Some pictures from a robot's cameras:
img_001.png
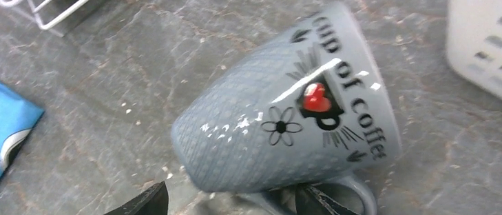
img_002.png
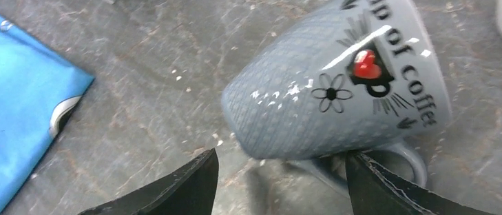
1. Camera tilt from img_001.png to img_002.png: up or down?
down
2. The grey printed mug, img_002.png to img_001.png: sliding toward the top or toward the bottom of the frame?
toward the bottom
